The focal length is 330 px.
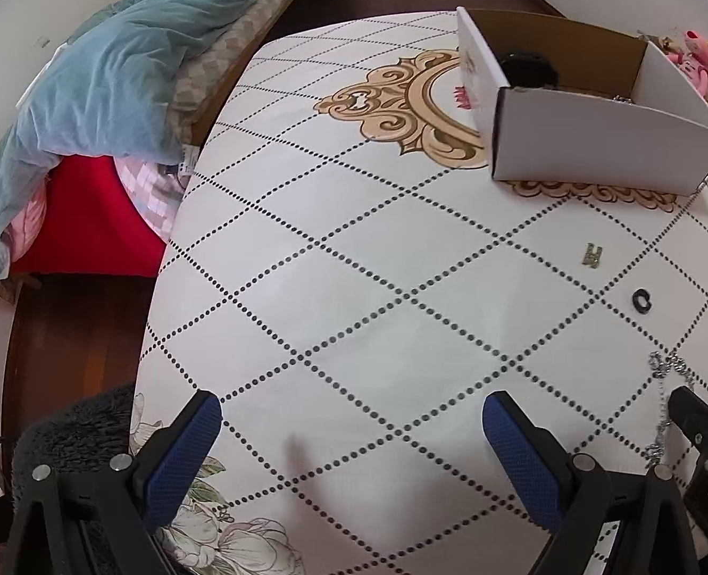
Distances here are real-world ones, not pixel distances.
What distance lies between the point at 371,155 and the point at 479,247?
0.10 metres

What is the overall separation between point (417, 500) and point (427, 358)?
0.229 feet

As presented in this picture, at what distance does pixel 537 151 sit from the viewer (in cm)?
15.0

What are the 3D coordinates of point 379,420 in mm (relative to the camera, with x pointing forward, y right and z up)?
(146, 12, -63)

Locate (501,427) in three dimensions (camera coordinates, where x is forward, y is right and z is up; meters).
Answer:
(0.095, 0.050, -0.047)

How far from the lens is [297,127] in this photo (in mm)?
240

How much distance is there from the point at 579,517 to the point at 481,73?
199mm

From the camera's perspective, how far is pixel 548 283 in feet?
0.49

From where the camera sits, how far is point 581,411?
12.3 cm

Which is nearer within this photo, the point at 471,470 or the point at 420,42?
the point at 471,470

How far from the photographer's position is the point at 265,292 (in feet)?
0.61

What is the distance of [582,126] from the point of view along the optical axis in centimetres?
12.4

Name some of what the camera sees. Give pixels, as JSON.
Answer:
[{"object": "dark fuzzy seat", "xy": [76, 432]}, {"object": "blue quilt", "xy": [97, 86]}, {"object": "chain", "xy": [658, 366]}]

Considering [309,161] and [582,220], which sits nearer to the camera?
[582,220]

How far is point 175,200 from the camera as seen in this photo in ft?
1.24

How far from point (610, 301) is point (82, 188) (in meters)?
0.62

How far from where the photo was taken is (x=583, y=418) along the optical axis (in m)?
0.12

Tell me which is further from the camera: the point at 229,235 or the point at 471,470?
the point at 229,235
